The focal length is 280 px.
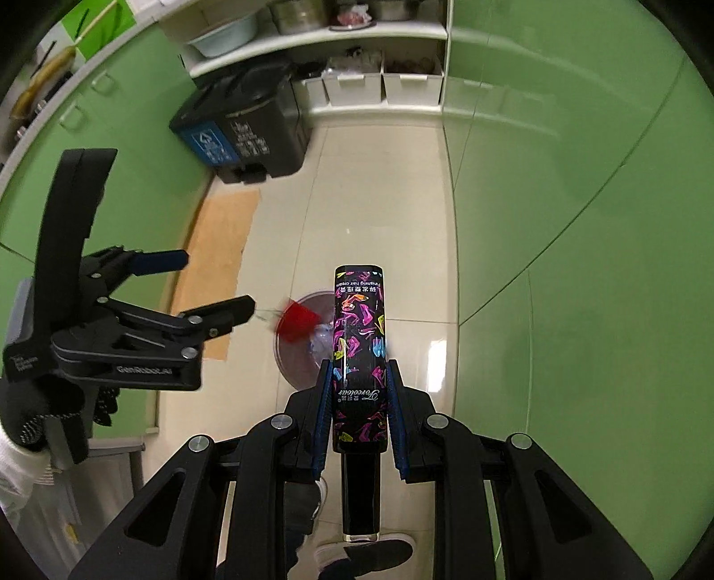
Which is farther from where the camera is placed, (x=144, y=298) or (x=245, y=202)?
(x=245, y=202)

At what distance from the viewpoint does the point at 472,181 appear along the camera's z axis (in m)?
0.514

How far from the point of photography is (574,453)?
143 mm

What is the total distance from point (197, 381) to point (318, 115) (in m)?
1.106

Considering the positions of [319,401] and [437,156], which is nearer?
[319,401]

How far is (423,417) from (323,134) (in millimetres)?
1124

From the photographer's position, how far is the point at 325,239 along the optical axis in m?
0.802

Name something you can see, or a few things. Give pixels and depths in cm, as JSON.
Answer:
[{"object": "black hair-cream tube", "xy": [359, 353], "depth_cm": 11.2}, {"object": "bin", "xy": [298, 357], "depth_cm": 59.0}]

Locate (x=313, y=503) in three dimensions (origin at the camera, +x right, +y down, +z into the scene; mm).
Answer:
(-118, 507, 554)

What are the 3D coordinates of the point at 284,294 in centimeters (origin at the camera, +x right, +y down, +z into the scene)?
(-21.9, -2.5, 76.9)

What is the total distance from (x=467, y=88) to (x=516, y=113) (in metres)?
0.322

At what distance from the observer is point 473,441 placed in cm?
6.6

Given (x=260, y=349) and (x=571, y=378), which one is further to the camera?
(x=260, y=349)

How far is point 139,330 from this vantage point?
10.7cm

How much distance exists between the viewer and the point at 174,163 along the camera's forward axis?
70.3cm

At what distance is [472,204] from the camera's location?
1.731 feet

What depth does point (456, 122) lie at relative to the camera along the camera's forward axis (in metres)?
0.618

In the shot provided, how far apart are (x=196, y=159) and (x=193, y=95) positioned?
26.2 centimetres
